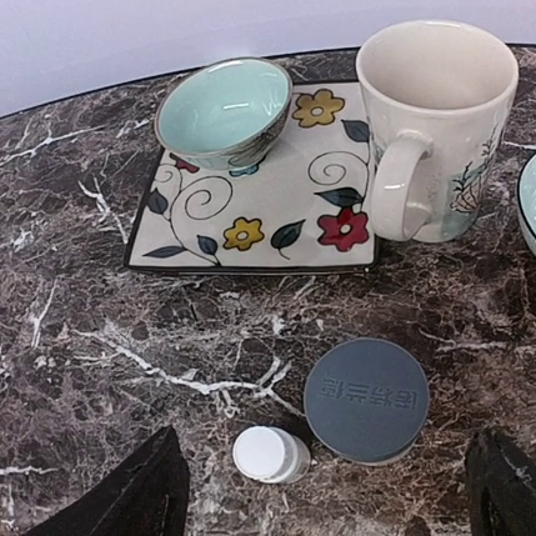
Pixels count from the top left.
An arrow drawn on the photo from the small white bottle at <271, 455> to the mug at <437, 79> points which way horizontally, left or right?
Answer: Right.
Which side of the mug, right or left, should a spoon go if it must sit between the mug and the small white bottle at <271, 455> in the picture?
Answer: Left.
